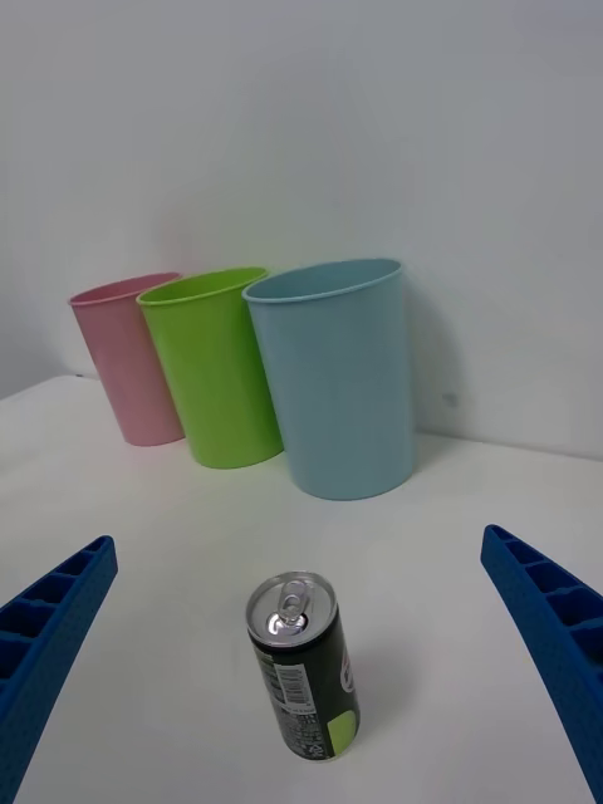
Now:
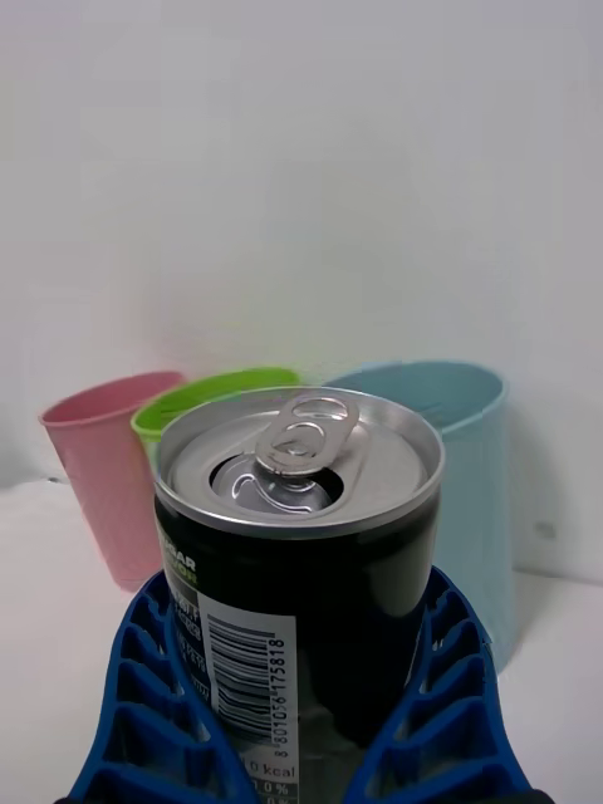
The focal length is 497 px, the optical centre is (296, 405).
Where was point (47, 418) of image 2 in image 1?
[73, 300]
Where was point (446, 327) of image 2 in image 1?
[380, 231]
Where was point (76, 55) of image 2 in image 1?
out of view
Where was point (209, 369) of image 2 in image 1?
[204, 270]
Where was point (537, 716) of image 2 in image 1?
[409, 511]
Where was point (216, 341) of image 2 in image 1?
[210, 245]
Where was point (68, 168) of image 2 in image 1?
[93, 93]
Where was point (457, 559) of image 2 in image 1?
[357, 393]
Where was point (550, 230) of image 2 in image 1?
[452, 152]
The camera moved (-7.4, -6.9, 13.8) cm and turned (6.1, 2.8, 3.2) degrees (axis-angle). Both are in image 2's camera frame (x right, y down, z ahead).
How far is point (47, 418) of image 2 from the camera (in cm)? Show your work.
Same point in image 1: (73, 300)
Lens distortion: small
Without the rotation = (73, 300) rotated by (-6.1, -2.8, -3.2) degrees = (43, 366)
Shift in y = 366 - 418 = -52 px
Pixels from centre = 366 - 405 = -39 px
Depth = (focal length * move down - pixels from centre * move ahead) / shift = (497 * (-6.9) - (-39) * 13.8) / (-52) = (-3429.3 - (-538.2)) / (-52) = -2891.1 / (-52) = 55.6 cm
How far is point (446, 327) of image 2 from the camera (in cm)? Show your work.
Same point in image 1: (380, 231)
Lens distortion: small
Without the rotation = (380, 231) rotated by (-6.1, -2.8, -3.2) degrees = (345, 286)
Shift in x = 345 - 446 = -101 px
Pixels from centre = 345 - 296 = 49 px
Depth = (focal length * move right - pixels from centre * move ahead) / shift = (497 * (-7.4) - 49 * 13.8) / (-101) = (-3677.8 - 676.2) / (-101) = -4354 / (-101) = 43.1 cm
